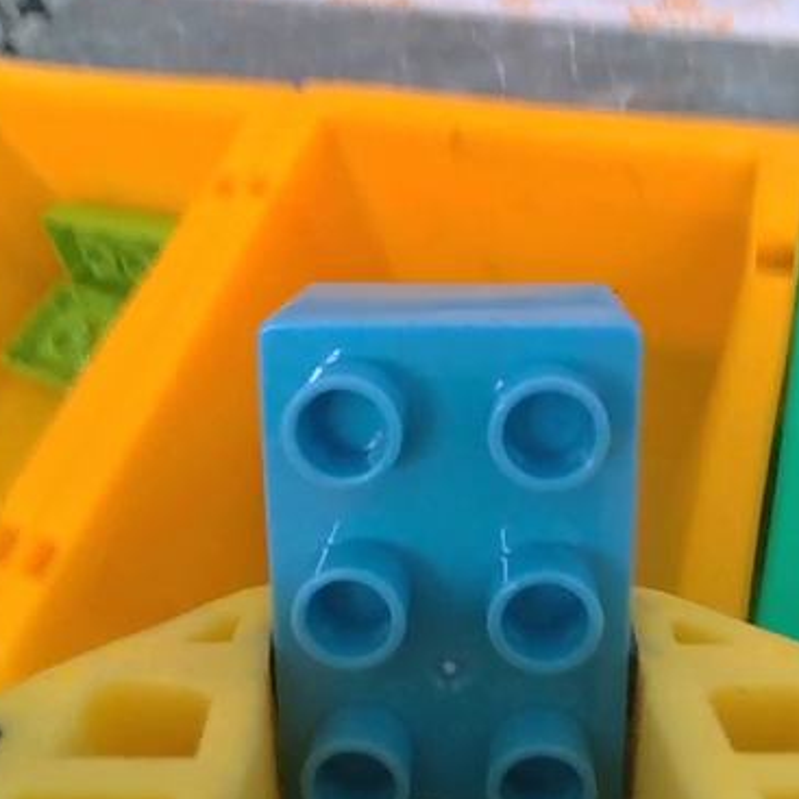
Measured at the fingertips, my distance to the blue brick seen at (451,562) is 2.7 centimetres.
